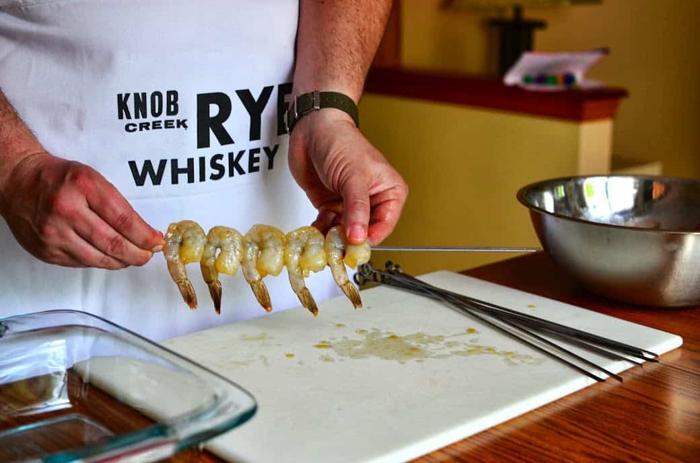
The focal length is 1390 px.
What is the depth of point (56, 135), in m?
1.328
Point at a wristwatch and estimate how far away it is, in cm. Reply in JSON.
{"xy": [318, 104], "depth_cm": 136.7}
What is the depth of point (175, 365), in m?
1.040
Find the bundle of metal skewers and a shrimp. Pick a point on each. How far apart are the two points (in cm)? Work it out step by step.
Bundle of metal skewers: at (515, 324), depth ~ 124.1 cm
Shrimp: at (303, 261), depth ~ 123.8 cm
Offset in the image plane ~ 19.7 cm
Depth offset = 124.1 - 123.8 = 0.3 cm
Total distance = sqrt(offset in the image plane**2 + depth offset**2) = sqrt(19.7**2 + 0.3**2) = 19.7 cm
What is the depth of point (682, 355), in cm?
121.2
